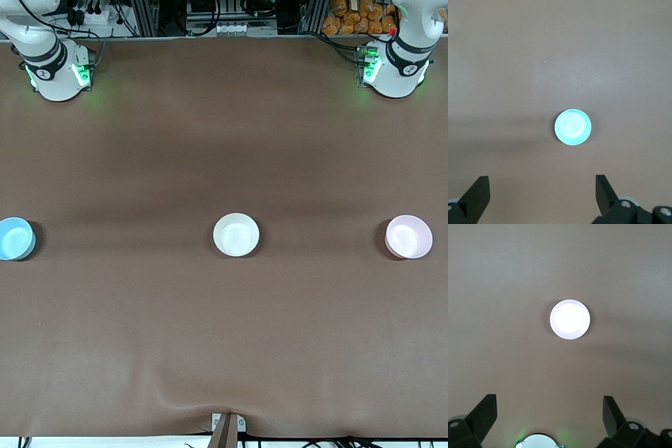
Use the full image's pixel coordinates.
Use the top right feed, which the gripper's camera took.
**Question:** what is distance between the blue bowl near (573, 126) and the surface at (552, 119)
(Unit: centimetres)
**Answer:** Approx. 7.6 cm

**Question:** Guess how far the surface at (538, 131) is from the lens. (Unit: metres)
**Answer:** Approx. 0.620 m

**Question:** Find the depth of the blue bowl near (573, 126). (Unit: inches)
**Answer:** Approx. 24.3 in

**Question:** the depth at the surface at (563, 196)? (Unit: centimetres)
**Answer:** Approx. 64.3 cm

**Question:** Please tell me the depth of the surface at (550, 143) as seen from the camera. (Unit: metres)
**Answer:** Approx. 0.625 m

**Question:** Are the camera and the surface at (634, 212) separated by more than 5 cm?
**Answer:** Yes

